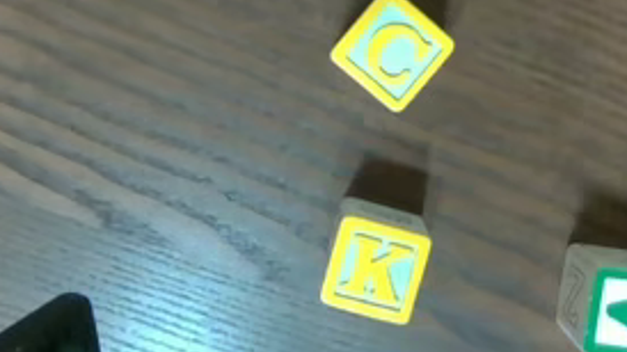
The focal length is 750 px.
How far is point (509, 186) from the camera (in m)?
0.273
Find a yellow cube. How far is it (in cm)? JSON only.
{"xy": [392, 51], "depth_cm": 23.9}
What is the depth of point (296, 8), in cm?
26.8
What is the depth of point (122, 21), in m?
0.265
